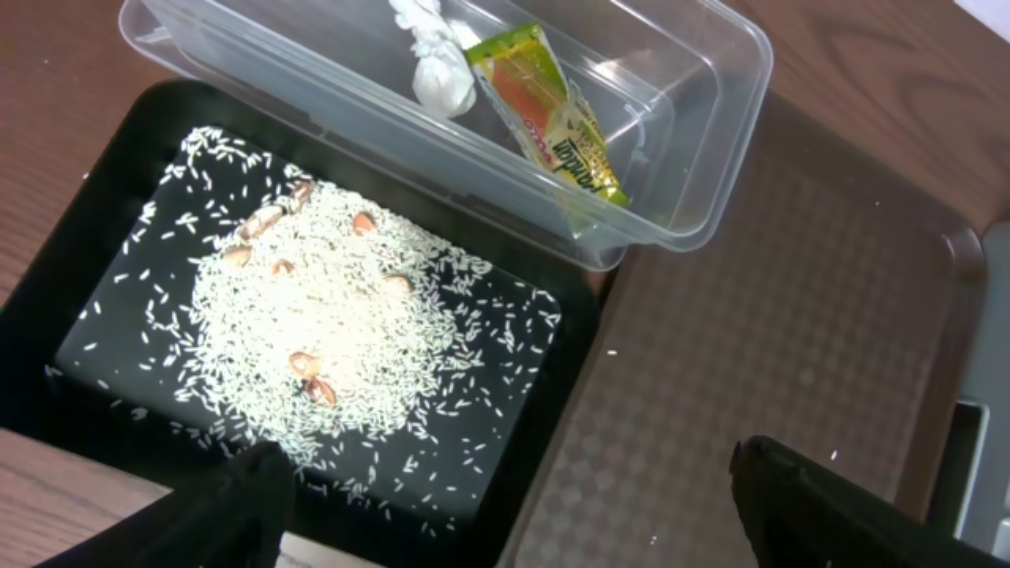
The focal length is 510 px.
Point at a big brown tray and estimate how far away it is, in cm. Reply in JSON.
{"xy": [758, 317], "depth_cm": 37.5}
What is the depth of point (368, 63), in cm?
32.0
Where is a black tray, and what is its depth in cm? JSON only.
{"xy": [95, 300], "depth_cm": 27.1}
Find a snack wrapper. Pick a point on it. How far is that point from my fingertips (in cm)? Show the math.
Where the fingertips would meet: pixel (504, 466), depth ≈ 9.5 cm
Snack wrapper: pixel (553, 117), depth ≈ 32.7 cm
Forward = object depth − fingertip depth = 32.7 − 9.5 = 23.2 cm
Right of the fingertips ≈ 2.9 cm
Down from the fingertips ≈ -14.1 cm
Straight-line distance = √(forward² + right² + down²) = √(23.2² + 2.9² + (-14.1)²) = 27.3 cm
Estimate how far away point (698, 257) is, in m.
0.367
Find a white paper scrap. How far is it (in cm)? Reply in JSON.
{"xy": [434, 65], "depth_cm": 29.7}
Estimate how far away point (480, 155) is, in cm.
23.3
